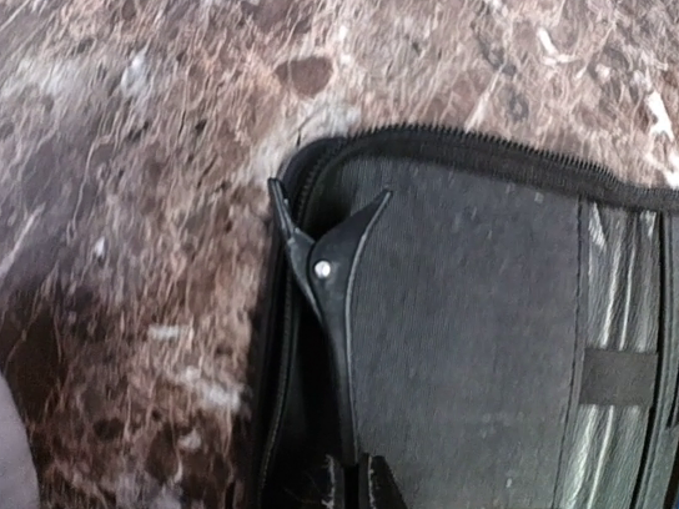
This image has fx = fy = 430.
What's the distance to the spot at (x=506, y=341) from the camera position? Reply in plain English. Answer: The distance between the lens and the spot at (x=506, y=341) is 10.8 cm.
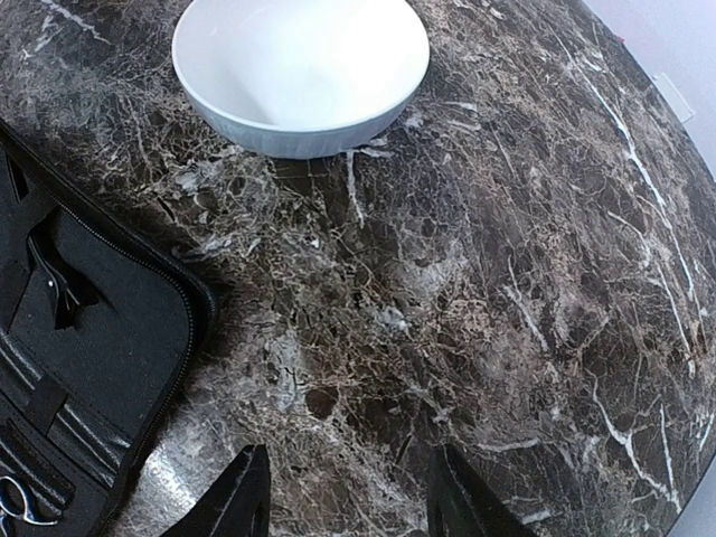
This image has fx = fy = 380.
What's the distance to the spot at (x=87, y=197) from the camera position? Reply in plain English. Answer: The distance between the lens and the spot at (x=87, y=197) is 14.9 cm.
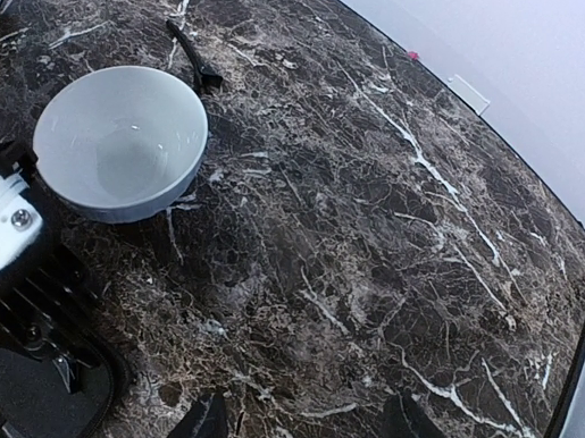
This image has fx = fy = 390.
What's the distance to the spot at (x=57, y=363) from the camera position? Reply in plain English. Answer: The distance between the lens and the spot at (x=57, y=363) is 20.4 cm.
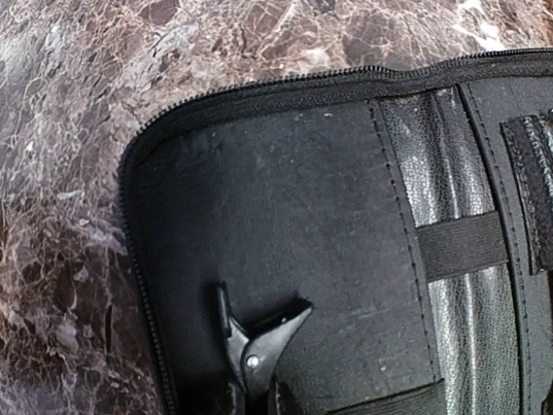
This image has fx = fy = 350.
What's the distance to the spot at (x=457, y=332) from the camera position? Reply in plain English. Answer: The distance between the lens and the spot at (x=457, y=332) is 9.8 cm.
